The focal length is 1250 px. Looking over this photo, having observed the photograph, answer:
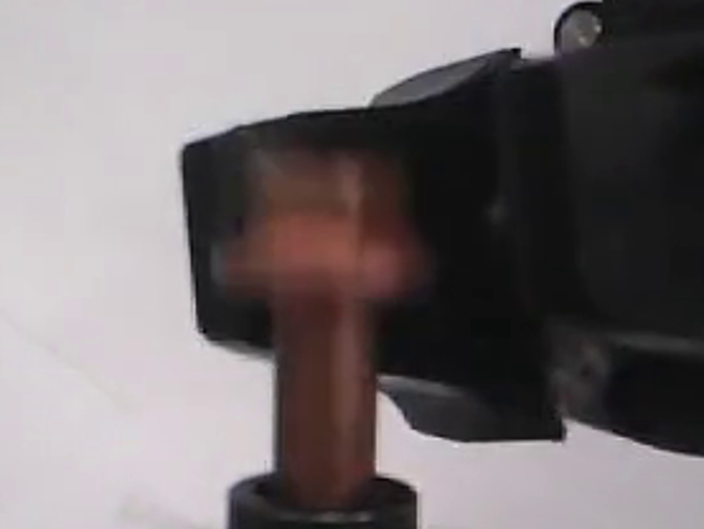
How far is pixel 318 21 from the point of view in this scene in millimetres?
640

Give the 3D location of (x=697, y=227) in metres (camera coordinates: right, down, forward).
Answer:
(0.040, -0.004, 0.147)

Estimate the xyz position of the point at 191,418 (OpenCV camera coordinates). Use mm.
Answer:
(-96, 92, 745)

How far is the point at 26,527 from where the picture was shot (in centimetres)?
64.2

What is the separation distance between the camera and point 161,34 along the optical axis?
2.196 feet

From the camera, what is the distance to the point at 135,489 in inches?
28.01

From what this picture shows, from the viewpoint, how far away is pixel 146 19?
2.195 ft

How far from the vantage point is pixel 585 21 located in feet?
0.577

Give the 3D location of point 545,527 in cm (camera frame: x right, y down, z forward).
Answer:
(10.8, 14.7, 70.3)

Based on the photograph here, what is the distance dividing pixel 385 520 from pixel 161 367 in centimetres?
64.8

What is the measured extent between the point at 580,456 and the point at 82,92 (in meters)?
0.339

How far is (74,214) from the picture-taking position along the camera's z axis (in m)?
0.724

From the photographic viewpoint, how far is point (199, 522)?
2.351 feet

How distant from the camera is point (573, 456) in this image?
0.684 m
